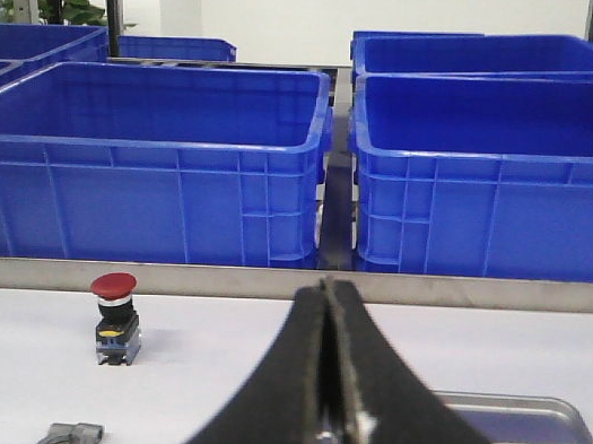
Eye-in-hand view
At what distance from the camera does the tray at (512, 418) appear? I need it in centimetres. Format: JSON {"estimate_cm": 44}
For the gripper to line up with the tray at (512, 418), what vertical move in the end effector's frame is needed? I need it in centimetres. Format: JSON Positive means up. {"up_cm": -27}
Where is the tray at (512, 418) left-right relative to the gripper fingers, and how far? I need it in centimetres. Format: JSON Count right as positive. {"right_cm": 15}
